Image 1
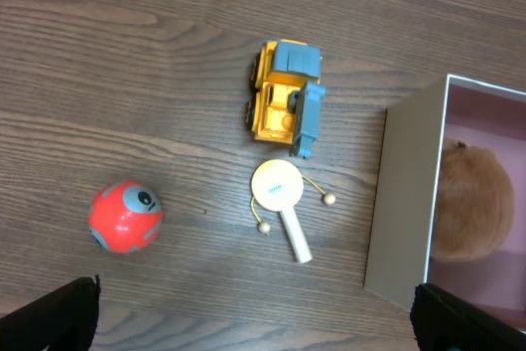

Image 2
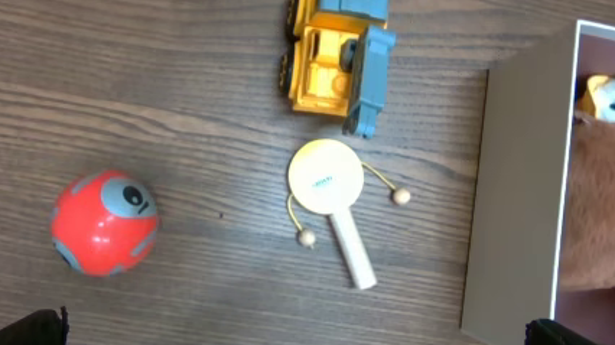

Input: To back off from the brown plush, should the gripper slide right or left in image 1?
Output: Left
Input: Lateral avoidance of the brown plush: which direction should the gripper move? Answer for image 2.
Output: Left
